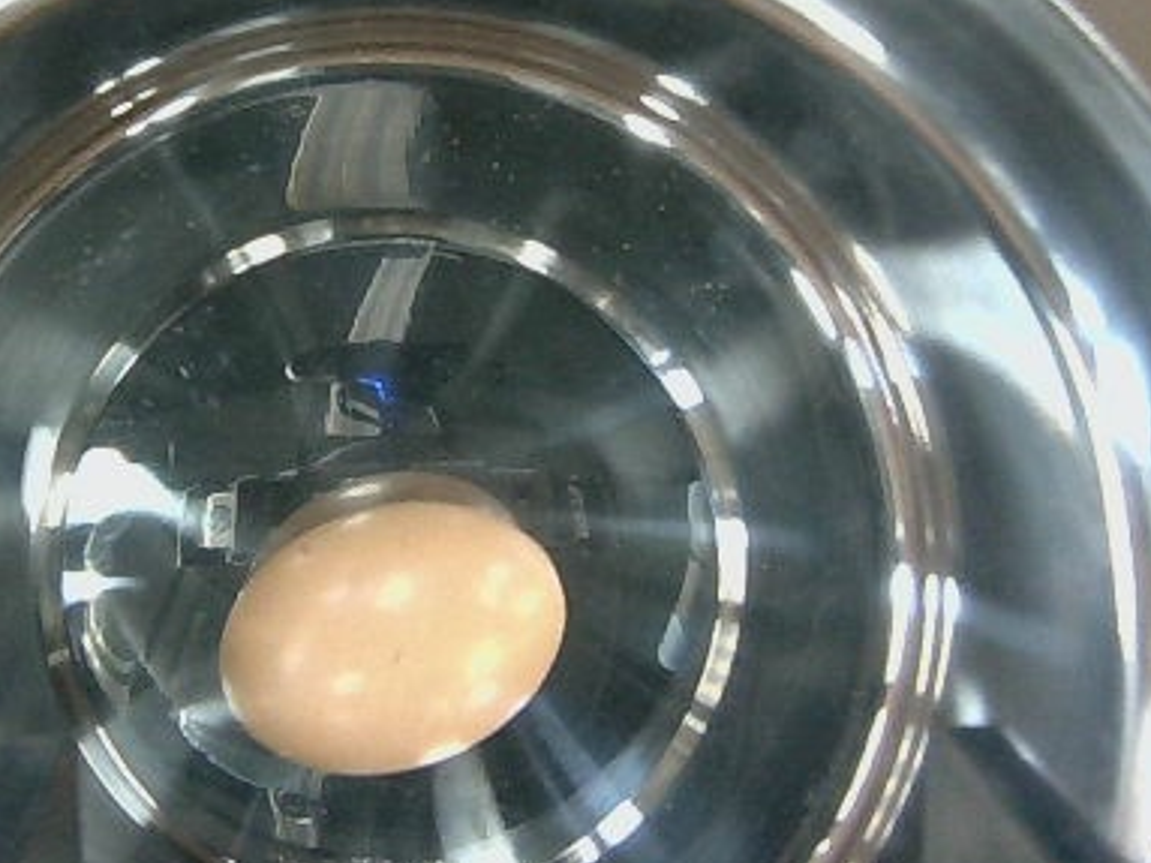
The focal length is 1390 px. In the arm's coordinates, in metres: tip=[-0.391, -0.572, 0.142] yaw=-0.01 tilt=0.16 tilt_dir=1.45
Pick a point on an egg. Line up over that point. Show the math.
Egg: at (389, 623)
Going straight down, the gripper lands at: (451, 632)
Gap right in the picture ≈ -0.010 m
Gap up in the picture ≈ 0.002 m
Picture right, in the arm's axes = (cos(yaw), sin(yaw)) = (cos(-0.01), sin(-0.01)) = (1.000, -0.010)
Picture up, in the arm's axes = (-sin(yaw), cos(yaw)) = (0.010, 1.000)
Move = gap right × picture right + gap up × picture up = -0.010 × (1.000, -0.010) + 0.002 × (0.010, 1.000) = (-0.010, 0.002) m
Target = tip + move = (-0.391, -0.572) + (-0.010, 0.002) = (-0.401, -0.570) m
Length of the move = √((-0.010)² + 0.002²) = 0.010 m
Lined up already (within 0.02 m)? 0.010 < 0.02, so yes
